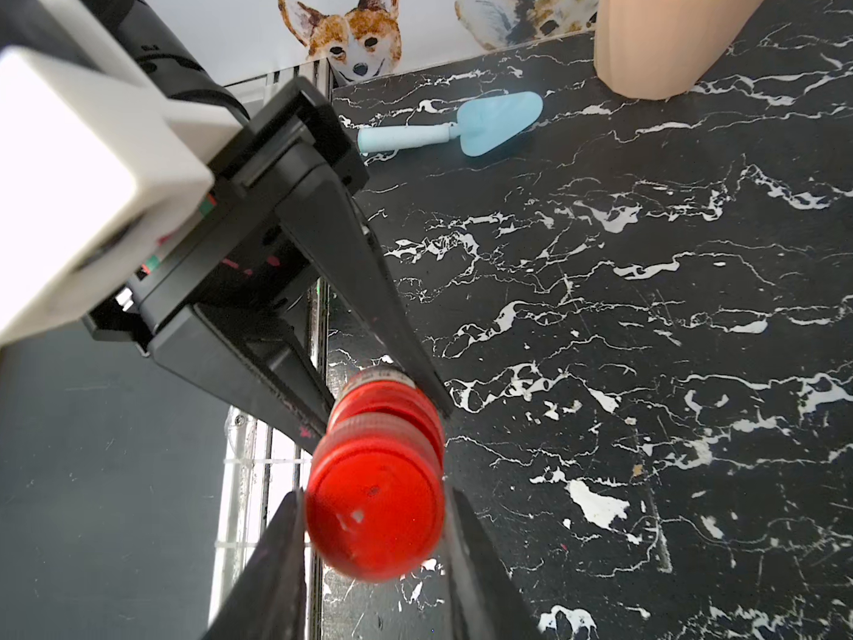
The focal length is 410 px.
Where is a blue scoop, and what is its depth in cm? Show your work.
Location: (490, 118)
Endpoints: (381, 151), (540, 112)
Size in the image = √((540 - 381)² + (151 - 112)²) = 164 px
Physical size ≈ 17.1 cm
Depth = focal length × physical size / size in the image = 410 × 17.1 / 164 = 42.8 cm
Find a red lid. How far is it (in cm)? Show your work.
Location: (377, 476)
Endpoints: (306, 497), (444, 497)
Size in the image = 444 - 306 = 138 px
Physical size ≈ 3.1 cm
Depth = focal length × physical size / size in the image = 410 × 3.1 / 138 = 9.2 cm
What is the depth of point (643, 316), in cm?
34.7
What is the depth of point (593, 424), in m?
0.328
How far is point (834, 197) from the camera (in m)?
0.344
